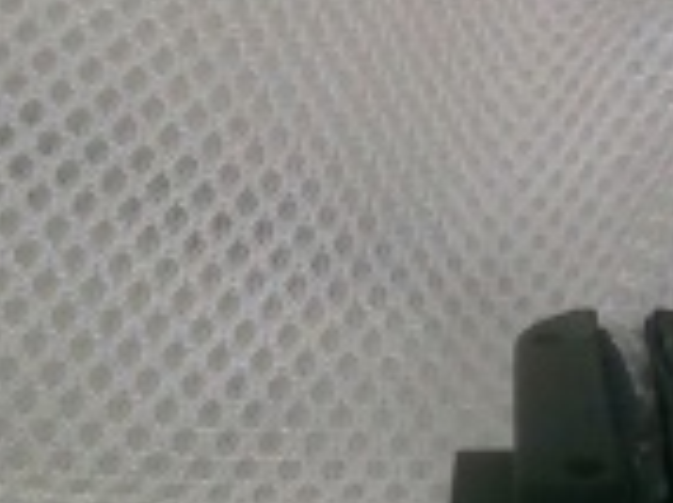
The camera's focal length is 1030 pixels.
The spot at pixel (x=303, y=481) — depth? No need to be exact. Approximately 14 centimeters.
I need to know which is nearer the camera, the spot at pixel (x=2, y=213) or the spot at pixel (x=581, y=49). The nearer one is the spot at pixel (x=2, y=213).
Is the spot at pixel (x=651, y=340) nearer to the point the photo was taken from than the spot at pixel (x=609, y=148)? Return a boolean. True
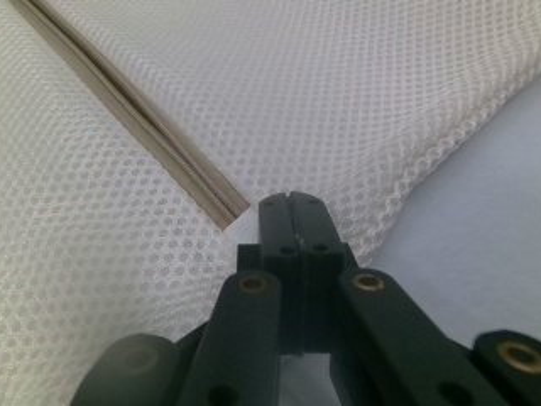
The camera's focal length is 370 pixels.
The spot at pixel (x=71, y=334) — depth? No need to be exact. Approximately 9 centimeters.
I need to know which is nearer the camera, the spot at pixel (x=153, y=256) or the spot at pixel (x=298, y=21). The nearer one is the spot at pixel (x=153, y=256).
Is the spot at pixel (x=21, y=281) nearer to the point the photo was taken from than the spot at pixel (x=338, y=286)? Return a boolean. False
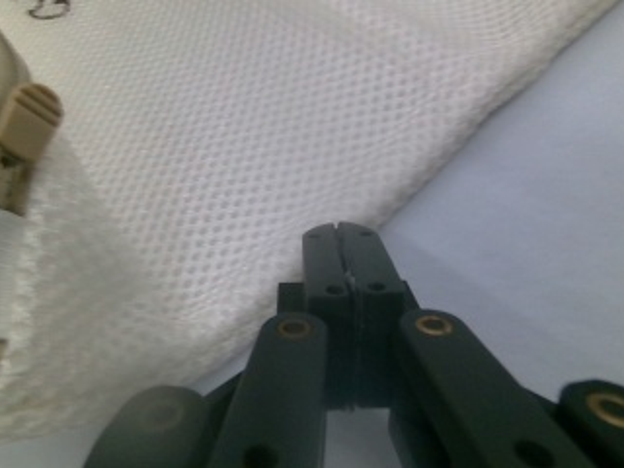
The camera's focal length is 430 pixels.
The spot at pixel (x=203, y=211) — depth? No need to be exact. Approximately 13 centimeters.
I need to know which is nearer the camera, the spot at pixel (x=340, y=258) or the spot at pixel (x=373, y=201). The nearer one is the spot at pixel (x=340, y=258).
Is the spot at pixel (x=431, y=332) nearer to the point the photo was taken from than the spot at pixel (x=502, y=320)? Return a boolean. True
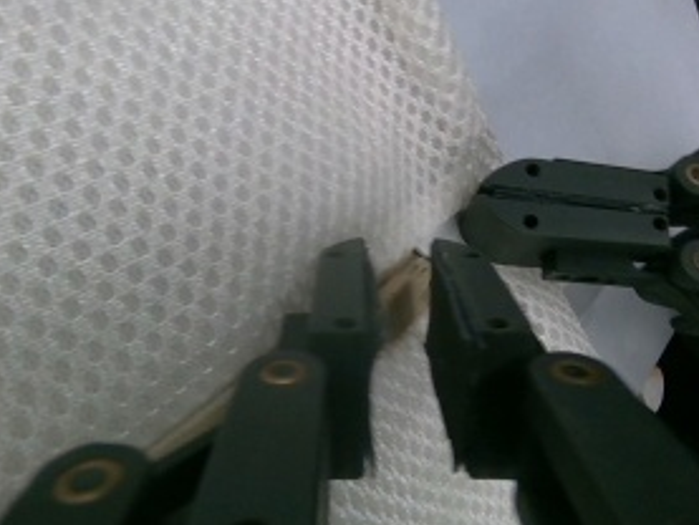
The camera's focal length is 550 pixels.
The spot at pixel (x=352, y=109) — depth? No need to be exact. Approximately 12 centimeters.
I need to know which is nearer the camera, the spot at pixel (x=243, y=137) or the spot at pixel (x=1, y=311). The nearer one is the spot at pixel (x=1, y=311).
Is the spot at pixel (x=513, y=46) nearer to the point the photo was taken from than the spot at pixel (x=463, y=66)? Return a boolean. False
